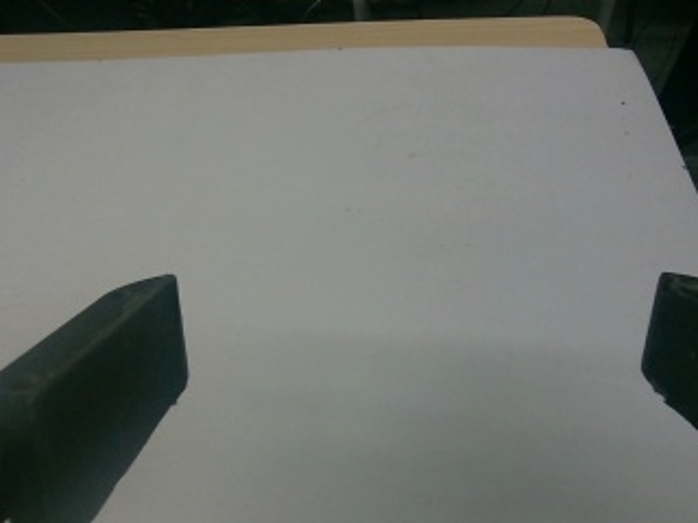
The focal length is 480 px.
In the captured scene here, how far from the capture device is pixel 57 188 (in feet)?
0.937

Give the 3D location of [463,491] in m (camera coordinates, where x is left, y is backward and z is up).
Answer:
(-0.037, -0.151, -0.074)

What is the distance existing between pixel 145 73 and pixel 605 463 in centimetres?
38.4

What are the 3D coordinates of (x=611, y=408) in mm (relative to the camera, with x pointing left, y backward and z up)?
(-92, -161, -51)

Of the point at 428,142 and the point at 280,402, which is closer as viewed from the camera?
the point at 280,402

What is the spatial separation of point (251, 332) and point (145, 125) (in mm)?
191

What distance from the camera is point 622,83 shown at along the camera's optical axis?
279 mm

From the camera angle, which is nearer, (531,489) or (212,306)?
(531,489)

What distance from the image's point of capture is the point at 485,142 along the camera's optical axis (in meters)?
0.260

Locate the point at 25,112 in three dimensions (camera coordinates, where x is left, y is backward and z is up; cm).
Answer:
(23.7, -35.3, 10.9)

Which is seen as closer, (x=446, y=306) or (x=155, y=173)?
(x=446, y=306)

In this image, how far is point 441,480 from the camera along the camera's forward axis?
154 mm

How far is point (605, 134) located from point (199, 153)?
0.232 metres

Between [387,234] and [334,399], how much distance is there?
85 mm

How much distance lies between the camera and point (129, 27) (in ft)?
4.699

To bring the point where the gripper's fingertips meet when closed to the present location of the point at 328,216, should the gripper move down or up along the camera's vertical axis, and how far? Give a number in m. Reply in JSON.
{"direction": "up", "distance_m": 0.029}

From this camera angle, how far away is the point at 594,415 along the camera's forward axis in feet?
0.526

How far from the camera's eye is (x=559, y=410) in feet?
0.534

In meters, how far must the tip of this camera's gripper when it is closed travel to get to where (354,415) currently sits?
0.079

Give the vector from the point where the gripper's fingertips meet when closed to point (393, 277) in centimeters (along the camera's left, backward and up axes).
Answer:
(-0.7, -9.8, -0.1)

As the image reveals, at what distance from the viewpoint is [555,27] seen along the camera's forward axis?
1.212 ft

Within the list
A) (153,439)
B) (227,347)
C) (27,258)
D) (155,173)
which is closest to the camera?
(153,439)

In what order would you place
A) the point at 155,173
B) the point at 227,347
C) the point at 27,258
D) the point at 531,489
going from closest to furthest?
1. the point at 531,489
2. the point at 227,347
3. the point at 27,258
4. the point at 155,173

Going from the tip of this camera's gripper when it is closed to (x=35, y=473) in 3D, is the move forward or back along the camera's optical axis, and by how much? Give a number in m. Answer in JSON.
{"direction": "back", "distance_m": 0.052}

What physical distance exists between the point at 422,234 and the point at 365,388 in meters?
0.081

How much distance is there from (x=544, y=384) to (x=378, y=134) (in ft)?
0.558

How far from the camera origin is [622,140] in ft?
0.808
